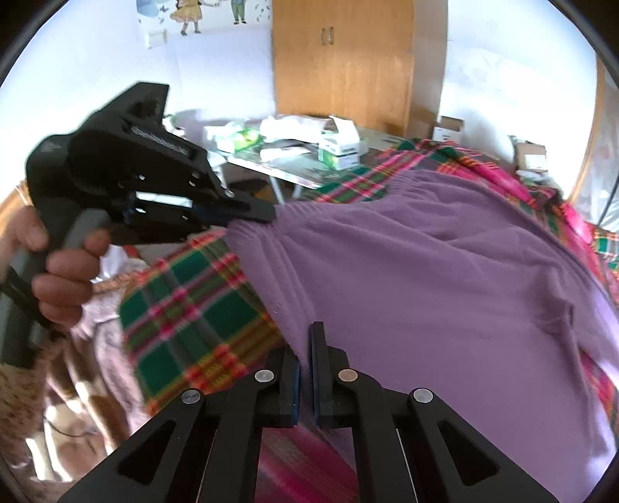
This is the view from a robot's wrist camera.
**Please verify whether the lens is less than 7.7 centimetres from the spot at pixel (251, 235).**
nope

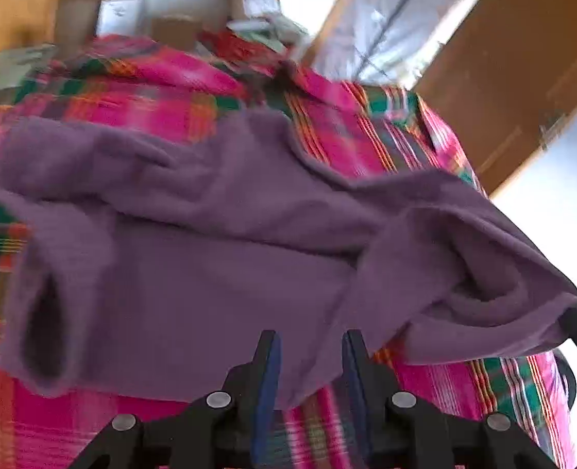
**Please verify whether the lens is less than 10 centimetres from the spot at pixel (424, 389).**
nope

